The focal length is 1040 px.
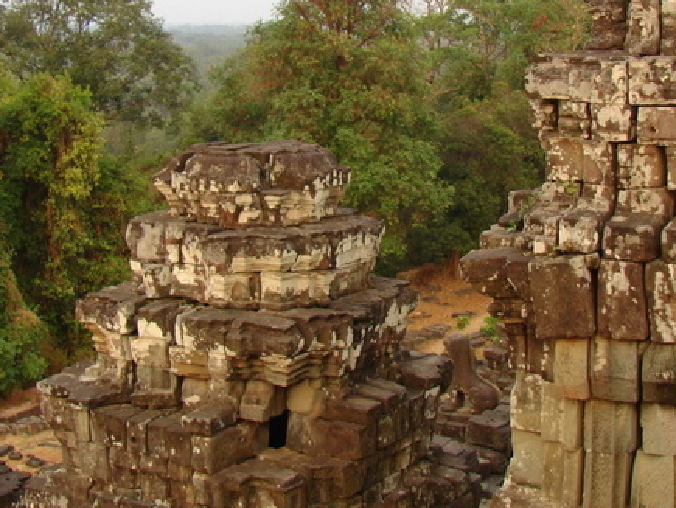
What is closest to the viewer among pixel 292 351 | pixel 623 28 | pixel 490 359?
pixel 623 28

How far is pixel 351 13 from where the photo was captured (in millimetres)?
21070

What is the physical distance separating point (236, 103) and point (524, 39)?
1254 centimetres

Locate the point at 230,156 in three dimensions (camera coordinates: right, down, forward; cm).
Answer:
(-77, -70, 751)

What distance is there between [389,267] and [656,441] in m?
19.4

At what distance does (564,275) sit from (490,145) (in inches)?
828

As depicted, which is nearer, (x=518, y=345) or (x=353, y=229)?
(x=518, y=345)

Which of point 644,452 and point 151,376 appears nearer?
point 644,452

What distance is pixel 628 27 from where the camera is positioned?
17.0 ft

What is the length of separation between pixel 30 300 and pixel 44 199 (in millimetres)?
1865

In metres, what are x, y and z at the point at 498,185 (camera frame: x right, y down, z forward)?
(4.01, -1.71, 25.91)

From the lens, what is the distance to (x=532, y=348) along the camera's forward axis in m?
5.50

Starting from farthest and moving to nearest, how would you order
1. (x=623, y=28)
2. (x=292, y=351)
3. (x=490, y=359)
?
(x=490, y=359)
(x=292, y=351)
(x=623, y=28)

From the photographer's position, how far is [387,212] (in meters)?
20.9

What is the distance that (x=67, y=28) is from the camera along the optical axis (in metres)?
27.5

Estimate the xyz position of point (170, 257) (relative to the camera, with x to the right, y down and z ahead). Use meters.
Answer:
(-1.20, 0.02, 7.59)

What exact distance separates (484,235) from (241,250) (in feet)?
7.60

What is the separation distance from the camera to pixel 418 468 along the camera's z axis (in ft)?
25.8

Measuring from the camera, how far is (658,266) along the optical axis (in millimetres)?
5038

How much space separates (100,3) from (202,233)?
71.1ft

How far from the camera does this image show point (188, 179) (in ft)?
24.7

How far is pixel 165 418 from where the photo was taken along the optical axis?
24.2 feet

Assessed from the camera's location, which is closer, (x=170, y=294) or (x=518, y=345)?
(x=518, y=345)
